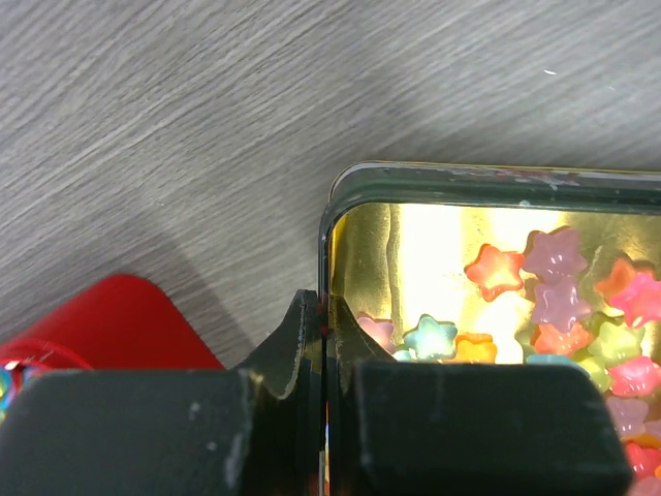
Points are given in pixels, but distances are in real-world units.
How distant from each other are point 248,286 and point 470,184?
0.10 meters

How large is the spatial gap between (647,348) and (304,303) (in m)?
0.14

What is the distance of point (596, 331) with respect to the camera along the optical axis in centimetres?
15.9

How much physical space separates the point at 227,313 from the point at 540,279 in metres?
0.13

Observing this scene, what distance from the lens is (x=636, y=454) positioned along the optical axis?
17.2 centimetres

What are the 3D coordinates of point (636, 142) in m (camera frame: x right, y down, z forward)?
(0.106, -0.038, 0.140)

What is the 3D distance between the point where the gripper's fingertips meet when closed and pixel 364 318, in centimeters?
2.5

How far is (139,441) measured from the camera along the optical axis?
0.099ft

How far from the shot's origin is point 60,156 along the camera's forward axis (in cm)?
16.6

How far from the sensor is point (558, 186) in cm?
13.4

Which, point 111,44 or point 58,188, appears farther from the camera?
point 58,188

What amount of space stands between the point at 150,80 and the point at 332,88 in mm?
69

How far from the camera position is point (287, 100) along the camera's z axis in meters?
0.15

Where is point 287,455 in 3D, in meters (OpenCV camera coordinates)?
(-0.006, 0.028, 0.055)

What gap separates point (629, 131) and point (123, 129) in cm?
18.7

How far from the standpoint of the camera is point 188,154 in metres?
0.16

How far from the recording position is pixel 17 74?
0.16 metres

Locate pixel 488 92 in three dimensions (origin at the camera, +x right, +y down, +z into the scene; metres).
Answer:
(0.054, -0.055, 0.140)

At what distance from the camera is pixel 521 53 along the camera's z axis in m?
0.13

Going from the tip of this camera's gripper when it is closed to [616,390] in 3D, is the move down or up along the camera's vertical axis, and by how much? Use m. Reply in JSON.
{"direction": "down", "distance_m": 0.039}

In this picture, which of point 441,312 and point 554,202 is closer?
point 554,202

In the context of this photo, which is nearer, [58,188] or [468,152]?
[468,152]

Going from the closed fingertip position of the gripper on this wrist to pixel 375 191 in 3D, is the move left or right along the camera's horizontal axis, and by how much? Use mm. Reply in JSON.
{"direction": "right", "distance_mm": 18}

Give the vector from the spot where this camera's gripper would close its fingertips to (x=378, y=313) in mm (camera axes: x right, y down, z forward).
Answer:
(22, 7, 15)

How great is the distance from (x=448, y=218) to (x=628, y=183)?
0.197ft
